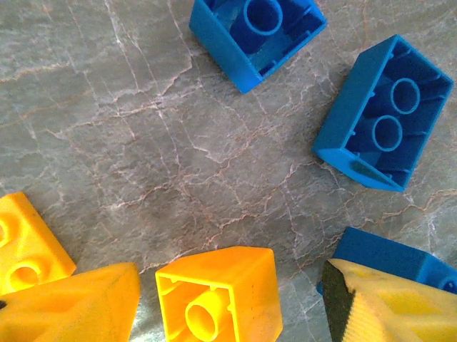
Operator: Which of the yellow brick at (218, 295) or the long blue brick at (385, 115) does not have the other one to its left, from the camera's view? Format: JSON
Robot: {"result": "the yellow brick"}
Operator: Reading across the image the way English is read, which one comes later, the long blue brick at (385, 115) or the square blue brick at (257, 32)? Format: JSON
Robot: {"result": "the long blue brick"}
Operator: With image rows numbered from the top starting at zero, is the row number of the square blue brick at (257, 32) smaller than that of the long blue brick at (385, 115)? Format: JSON
Robot: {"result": "yes"}
